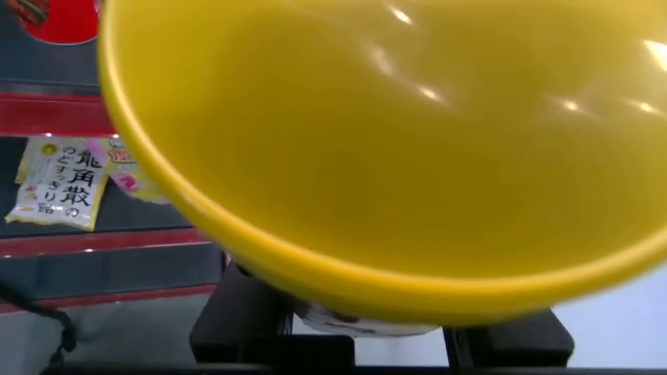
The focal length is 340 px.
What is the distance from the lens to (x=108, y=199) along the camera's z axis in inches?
25.51

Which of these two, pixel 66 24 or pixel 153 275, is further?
pixel 153 275

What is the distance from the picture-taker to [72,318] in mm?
989

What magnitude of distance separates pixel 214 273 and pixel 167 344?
268 mm

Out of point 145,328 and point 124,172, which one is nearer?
point 124,172

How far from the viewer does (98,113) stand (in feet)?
0.971

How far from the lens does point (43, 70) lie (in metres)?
0.279

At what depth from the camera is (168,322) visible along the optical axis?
1.050 meters

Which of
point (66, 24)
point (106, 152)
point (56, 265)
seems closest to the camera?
point (66, 24)

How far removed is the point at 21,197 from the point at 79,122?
1.439 ft

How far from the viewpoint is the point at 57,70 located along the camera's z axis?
11.11 inches

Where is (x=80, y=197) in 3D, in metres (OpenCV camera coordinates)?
(-0.456, 0.018, 0.619)

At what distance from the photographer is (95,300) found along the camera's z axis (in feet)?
3.131

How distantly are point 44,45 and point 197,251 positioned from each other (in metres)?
0.810

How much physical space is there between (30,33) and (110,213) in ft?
1.396

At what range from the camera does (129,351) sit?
3.290ft

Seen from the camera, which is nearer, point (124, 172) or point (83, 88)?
point (83, 88)

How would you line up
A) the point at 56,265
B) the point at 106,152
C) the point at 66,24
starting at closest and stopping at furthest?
the point at 66,24 → the point at 106,152 → the point at 56,265

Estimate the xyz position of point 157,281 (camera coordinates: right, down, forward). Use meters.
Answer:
(-0.496, 0.270, 0.974)

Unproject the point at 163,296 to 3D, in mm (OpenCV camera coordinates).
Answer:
(-493, 320, 998)

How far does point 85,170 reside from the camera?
0.634 metres

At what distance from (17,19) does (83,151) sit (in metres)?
0.410

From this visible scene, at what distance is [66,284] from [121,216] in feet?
1.533
